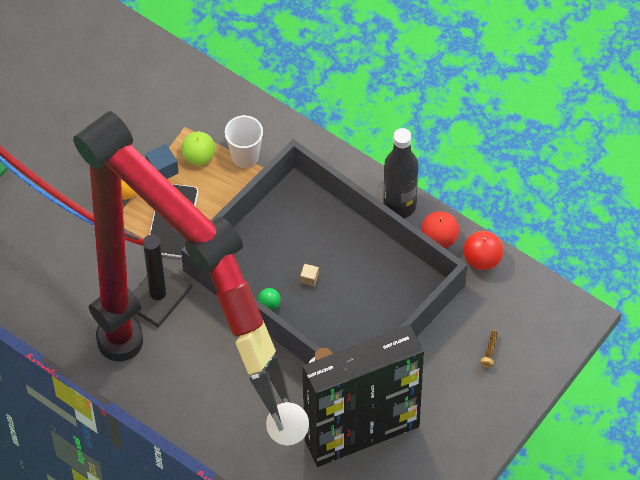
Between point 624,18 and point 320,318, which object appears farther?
point 624,18

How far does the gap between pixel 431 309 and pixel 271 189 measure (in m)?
0.39

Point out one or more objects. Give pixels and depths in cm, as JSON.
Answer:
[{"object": "box", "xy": [363, 395], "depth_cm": 426.1}, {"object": "bottle", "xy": [401, 176], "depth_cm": 454.4}]

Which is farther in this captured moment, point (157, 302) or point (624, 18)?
point (624, 18)

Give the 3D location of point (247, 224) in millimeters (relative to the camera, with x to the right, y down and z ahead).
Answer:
(-130, -28, 4659)

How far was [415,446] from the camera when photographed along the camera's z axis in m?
4.44

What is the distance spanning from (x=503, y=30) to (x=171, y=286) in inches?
59.80

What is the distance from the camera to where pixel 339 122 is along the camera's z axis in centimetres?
571.2

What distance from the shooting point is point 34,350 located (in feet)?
14.42

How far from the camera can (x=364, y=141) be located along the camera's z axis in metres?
5.69

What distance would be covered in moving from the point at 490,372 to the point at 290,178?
52.5 centimetres

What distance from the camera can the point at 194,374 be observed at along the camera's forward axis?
14.808 ft

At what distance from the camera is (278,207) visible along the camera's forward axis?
4677 millimetres

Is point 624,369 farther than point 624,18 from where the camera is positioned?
No

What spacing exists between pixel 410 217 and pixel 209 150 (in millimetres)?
381

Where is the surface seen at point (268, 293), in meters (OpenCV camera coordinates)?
(-0.090, 0.093, 4.544)

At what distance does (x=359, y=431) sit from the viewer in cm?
437.2

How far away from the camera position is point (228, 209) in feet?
15.06
